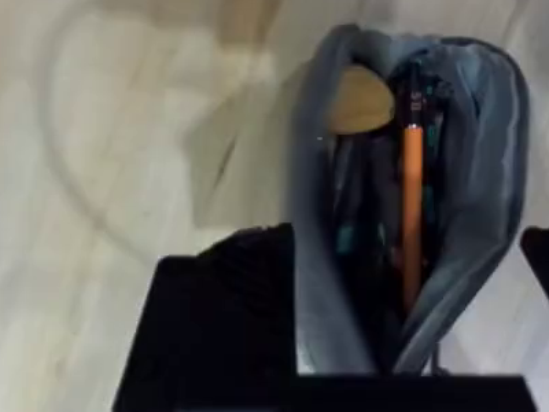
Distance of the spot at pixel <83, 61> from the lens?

Approximately 11.5 inches.

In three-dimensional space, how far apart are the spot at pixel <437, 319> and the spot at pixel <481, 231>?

roughly 1.9 inches

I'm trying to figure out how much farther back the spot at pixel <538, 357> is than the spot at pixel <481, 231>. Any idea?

Just about 4.5 inches.

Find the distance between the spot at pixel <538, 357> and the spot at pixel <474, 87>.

It comes to 8.2 inches.

